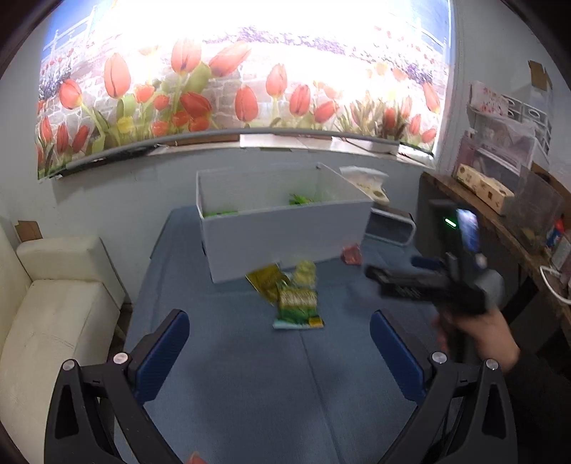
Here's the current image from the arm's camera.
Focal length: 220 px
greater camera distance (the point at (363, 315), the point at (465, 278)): point at (363, 315)
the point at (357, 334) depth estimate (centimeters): 28.1
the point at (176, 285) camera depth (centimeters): 32.4
